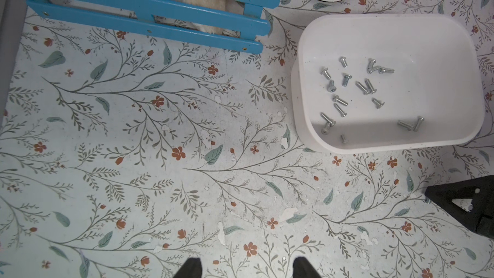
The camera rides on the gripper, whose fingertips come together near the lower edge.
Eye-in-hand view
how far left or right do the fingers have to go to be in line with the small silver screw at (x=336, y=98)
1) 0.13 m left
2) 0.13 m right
2)
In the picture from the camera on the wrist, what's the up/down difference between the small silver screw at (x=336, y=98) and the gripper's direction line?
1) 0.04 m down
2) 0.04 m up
2)
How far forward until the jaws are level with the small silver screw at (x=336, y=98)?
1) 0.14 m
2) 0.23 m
2)
